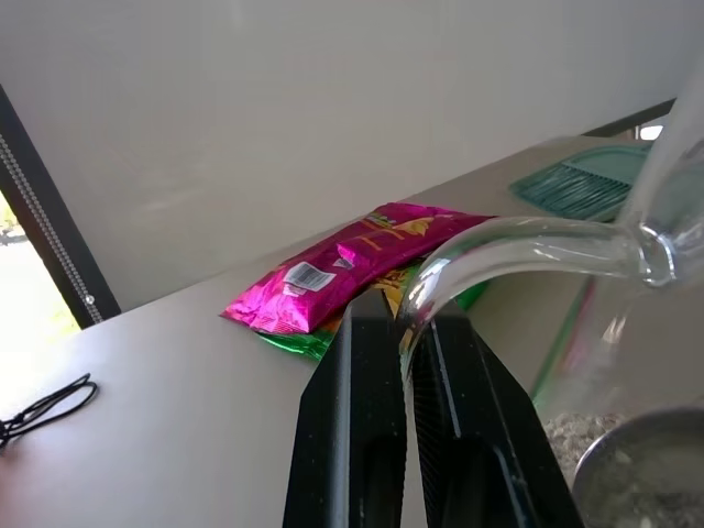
[request] Less than 0.03 m from the camera: is that where the spot at x=372, y=391 is?
A: No
B: Yes
[reply] A
[request] Less than 0.1 m from the camera: is that where the spot at x=283, y=306 is?
A: No
B: Yes
[reply] A
[request] Less than 0.6 m from the camera: is that where the spot at x=12, y=477 is?
A: No
B: Yes
[reply] B
[request] Less than 0.62 m from the camera: is that where the spot at x=297, y=270 is?
A: Yes
B: No
[reply] A
[request] Less than 0.3 m from the camera: is that where the spot at x=101, y=267 is?
A: Yes
B: No
[reply] B
[request] Less than 0.05 m from the camera: is that where the spot at x=463, y=239 is?
A: Yes
B: No
[reply] B
